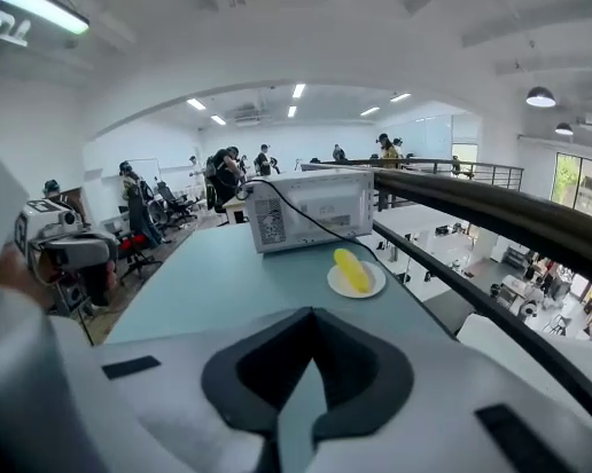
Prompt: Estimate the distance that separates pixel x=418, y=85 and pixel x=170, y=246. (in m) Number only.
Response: 5.04

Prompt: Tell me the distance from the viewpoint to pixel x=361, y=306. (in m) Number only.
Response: 0.36

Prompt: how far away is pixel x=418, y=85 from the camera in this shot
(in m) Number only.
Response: 1.82

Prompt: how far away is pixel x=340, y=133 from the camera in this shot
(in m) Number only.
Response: 4.88

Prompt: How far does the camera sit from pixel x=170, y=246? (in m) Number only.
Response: 2.74

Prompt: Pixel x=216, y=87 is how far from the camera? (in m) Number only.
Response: 1.64

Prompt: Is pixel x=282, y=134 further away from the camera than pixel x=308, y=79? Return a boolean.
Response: True

